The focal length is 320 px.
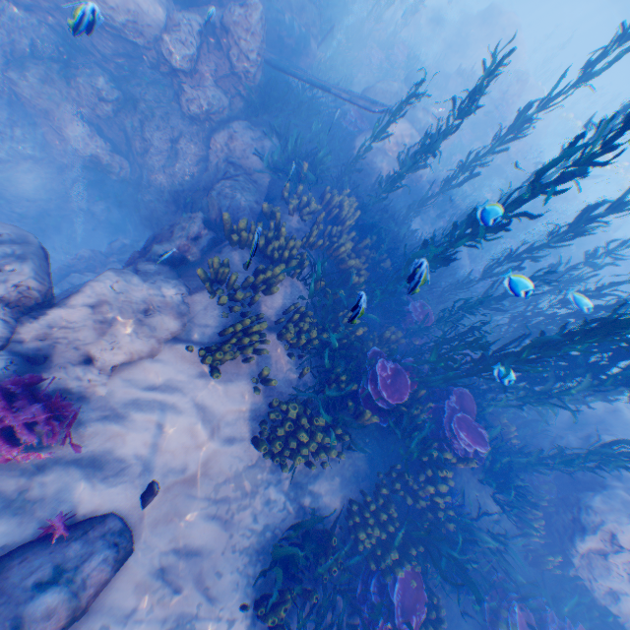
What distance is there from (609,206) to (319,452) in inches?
347

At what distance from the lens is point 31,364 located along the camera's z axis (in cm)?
506

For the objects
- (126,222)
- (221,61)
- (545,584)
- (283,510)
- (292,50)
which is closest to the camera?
(283,510)

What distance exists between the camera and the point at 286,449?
6145mm

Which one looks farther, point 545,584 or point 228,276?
point 545,584

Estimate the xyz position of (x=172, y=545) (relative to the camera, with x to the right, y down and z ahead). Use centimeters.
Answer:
(-229, 372, 507)

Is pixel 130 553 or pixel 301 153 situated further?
pixel 301 153

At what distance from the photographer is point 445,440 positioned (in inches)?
293

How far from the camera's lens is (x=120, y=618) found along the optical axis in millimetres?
4434

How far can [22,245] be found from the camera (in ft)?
18.5

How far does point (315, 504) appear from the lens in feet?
21.7

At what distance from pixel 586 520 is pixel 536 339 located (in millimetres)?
6158

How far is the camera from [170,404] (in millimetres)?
5652

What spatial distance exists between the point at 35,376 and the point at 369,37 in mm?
23667

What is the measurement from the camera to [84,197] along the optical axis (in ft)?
44.4

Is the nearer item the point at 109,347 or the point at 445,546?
the point at 109,347

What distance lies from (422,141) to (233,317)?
6739 mm

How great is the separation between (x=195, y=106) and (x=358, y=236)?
6391mm

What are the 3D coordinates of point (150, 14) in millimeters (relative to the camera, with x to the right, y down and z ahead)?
(-4682, -8540, 8945)

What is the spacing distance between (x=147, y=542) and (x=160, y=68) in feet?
39.1

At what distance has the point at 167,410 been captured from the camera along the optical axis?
5.59 meters

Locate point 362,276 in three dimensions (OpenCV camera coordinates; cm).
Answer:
(132, -107, 868)

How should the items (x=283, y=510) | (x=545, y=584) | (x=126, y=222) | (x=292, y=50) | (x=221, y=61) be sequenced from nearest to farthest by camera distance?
(x=283, y=510) < (x=545, y=584) < (x=221, y=61) < (x=292, y=50) < (x=126, y=222)
